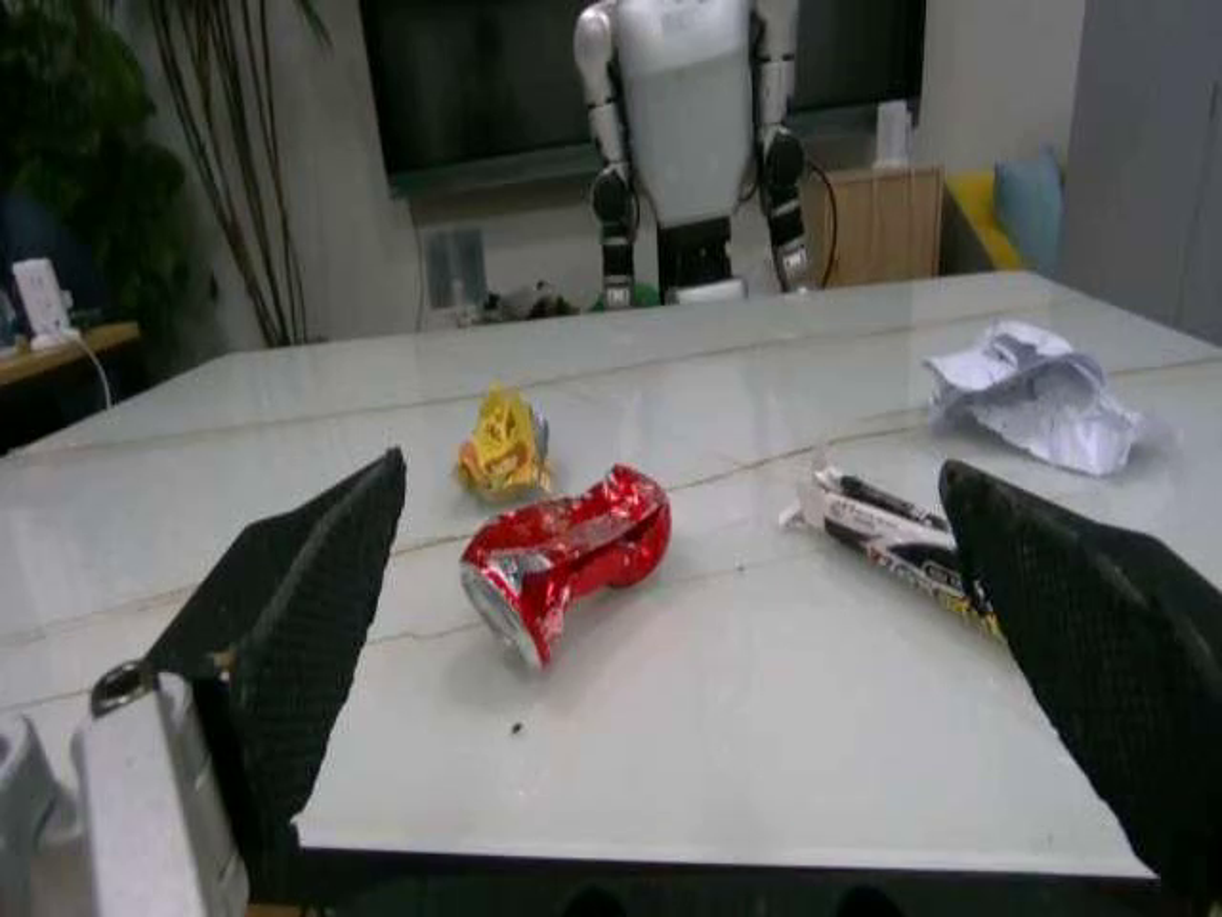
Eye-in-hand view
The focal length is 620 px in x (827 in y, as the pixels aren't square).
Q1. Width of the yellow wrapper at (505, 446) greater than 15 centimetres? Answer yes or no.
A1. No

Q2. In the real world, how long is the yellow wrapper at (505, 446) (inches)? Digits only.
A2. 3.7

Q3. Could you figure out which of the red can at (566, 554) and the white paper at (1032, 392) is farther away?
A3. white paper

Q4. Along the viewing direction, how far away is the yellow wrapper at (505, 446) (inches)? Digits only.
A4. 19.3

